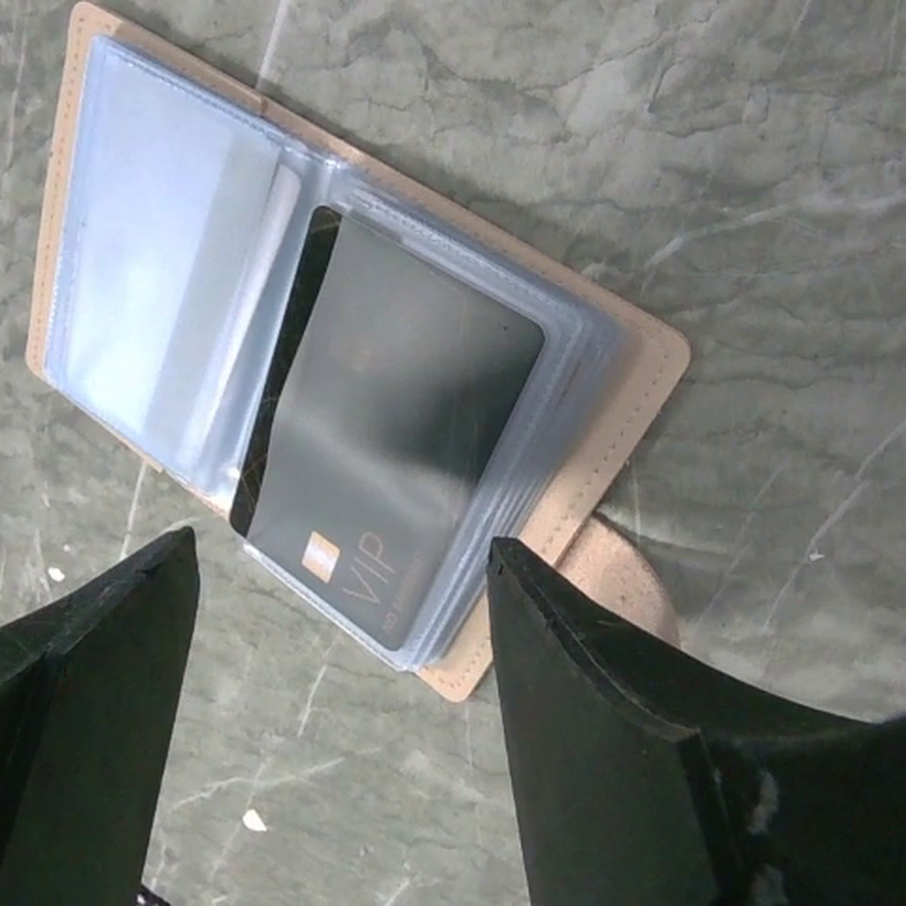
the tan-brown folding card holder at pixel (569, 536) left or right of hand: Right.
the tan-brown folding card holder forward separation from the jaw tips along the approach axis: 1.1cm.
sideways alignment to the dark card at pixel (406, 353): Right by 1.3cm.
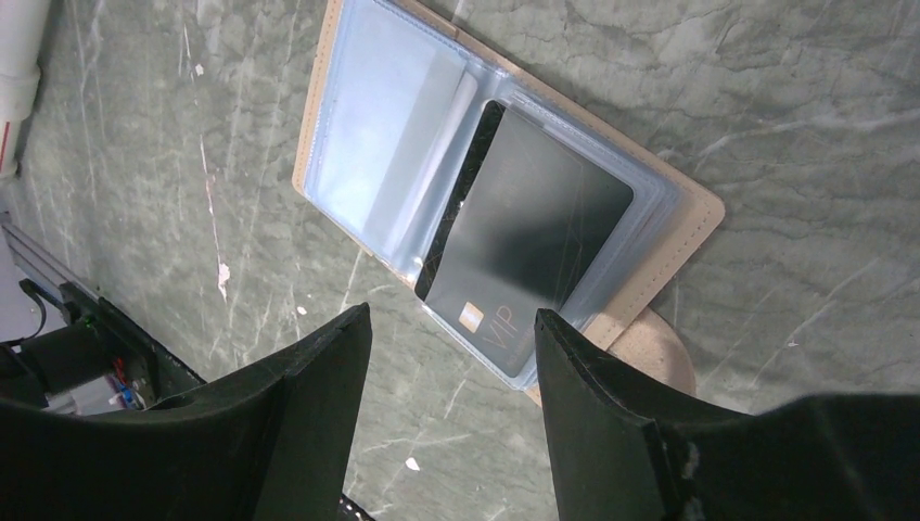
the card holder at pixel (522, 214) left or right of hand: Right.
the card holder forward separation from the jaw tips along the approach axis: 2.6cm.
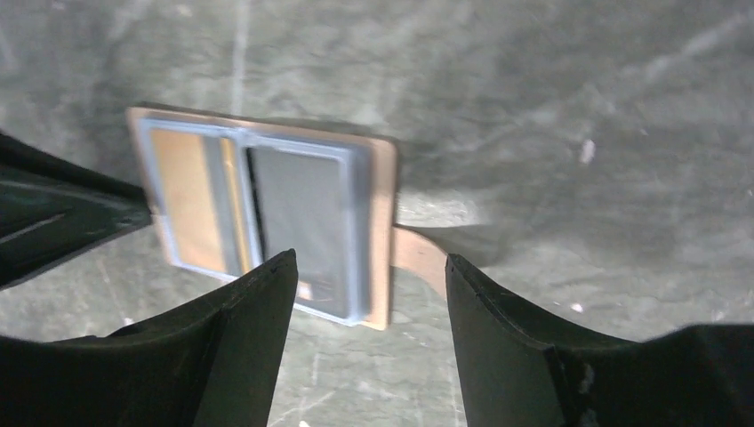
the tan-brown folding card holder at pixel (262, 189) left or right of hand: Left.
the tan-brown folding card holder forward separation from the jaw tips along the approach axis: 5.5cm.
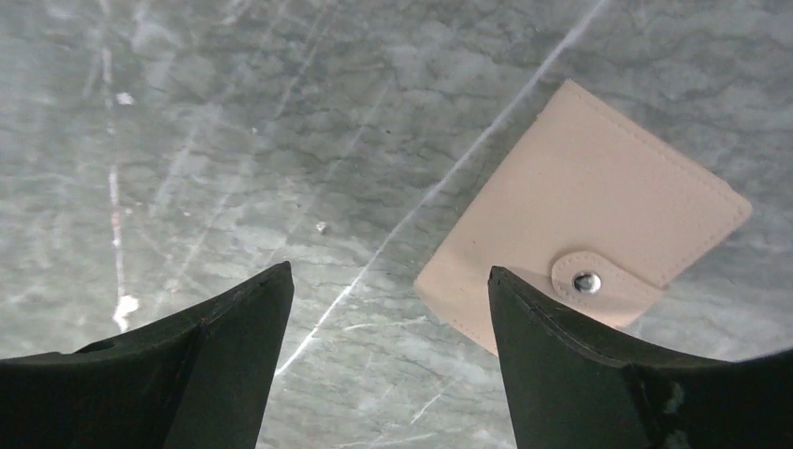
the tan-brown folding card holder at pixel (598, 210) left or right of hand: Right.
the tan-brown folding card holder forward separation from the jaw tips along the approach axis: 1.9cm.
